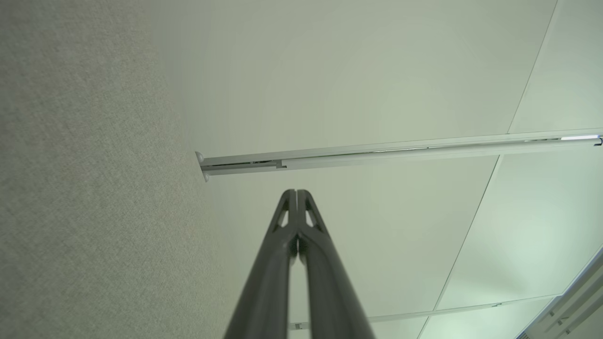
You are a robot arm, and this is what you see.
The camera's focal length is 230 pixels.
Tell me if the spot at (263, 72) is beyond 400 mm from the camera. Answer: yes
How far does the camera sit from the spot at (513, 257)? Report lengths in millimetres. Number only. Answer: 1101
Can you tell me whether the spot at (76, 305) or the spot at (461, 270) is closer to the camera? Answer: spot at (76, 305)
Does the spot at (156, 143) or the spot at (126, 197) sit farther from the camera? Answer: spot at (156, 143)
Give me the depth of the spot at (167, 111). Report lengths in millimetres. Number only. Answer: 307
